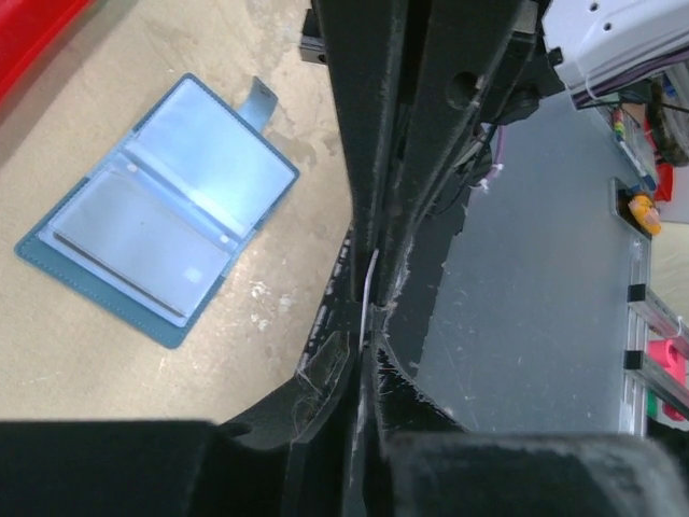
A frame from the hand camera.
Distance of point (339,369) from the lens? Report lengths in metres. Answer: Roughly 0.10m
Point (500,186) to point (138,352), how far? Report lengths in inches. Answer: Roughly 17in
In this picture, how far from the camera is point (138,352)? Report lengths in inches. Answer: Roughly 11in
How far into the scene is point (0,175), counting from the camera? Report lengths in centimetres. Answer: Roughly 27cm
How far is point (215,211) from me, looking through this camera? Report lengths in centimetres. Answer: Roughly 33cm
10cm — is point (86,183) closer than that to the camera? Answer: No
